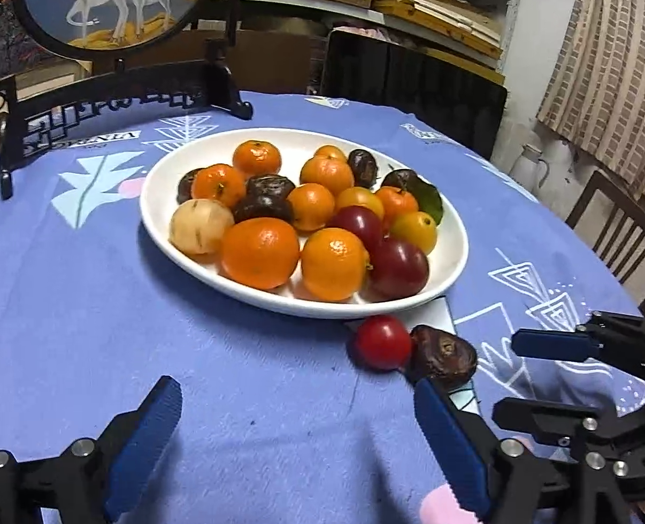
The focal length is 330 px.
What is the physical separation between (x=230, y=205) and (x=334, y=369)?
0.414 ft

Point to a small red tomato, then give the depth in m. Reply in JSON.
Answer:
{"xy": [382, 341], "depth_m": 0.164}

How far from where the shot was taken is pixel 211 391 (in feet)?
0.470

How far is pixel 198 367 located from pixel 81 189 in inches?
9.35

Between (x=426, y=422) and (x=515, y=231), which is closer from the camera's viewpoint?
(x=426, y=422)

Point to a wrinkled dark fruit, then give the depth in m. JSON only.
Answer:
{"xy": [443, 356], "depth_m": 0.166}

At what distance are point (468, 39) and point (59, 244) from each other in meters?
1.706

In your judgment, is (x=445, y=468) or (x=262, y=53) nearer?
(x=445, y=468)

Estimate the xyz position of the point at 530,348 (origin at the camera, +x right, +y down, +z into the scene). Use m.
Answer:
(0.131, 0.050, 0.171)

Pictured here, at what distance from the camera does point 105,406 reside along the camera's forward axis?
0.395 ft

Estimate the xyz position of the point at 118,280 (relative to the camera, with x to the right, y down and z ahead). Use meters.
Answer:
(-0.130, 0.009, 0.182)

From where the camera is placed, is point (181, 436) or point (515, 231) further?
point (515, 231)

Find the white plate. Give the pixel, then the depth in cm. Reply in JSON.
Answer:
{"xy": [453, 262], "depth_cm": 22.4}

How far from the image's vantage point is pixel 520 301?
0.256 meters

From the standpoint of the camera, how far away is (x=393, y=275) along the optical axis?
185mm

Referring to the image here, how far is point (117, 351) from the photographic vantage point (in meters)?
0.145

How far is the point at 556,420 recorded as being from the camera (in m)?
0.106

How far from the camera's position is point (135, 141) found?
0.363m

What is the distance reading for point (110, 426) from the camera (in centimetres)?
7.1

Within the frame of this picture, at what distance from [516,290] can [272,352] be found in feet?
0.762
